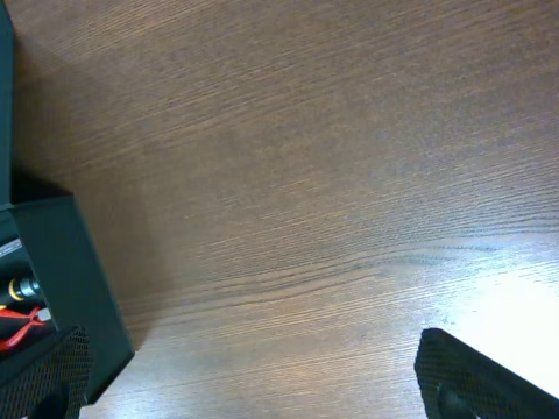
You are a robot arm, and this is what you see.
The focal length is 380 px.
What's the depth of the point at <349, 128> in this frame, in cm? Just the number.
33.2

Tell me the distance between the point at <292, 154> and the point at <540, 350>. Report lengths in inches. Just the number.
11.1

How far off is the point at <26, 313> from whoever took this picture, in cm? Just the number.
38.6

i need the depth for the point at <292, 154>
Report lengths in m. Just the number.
0.340

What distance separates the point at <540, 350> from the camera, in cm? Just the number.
35.1

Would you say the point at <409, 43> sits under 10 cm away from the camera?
nope

